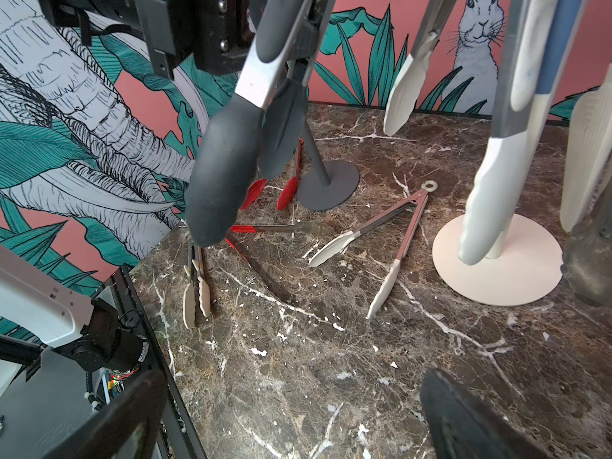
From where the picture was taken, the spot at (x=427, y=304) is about fourteen inches away.
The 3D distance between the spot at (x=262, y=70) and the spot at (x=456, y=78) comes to twenty-two inches.
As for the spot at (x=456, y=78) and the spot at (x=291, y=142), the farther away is the spot at (x=456, y=78).
